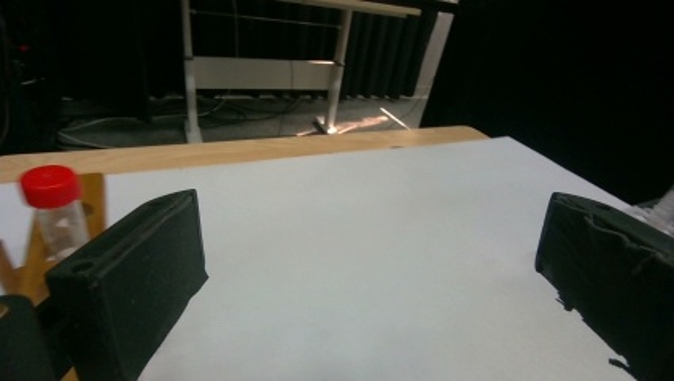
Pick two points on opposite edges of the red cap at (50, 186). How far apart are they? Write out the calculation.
Real span: about 2.0 cm
Opposite edges: (46, 165), (54, 207)
Span in pixels = sqrt((54 - 46)^2 + (207 - 165)^2) = 43 px
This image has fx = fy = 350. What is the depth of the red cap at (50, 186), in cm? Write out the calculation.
Depth = focal length * real span / span in pixels = 350 * 2.0 / 43 = 16.3 cm
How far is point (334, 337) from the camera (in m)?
0.257
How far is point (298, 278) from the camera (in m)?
0.298
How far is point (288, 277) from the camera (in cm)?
29.9
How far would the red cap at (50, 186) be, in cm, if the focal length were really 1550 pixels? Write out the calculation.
Depth = focal length * real span / span in pixels = 1550 * 2.0 / 43 = 72.1 cm
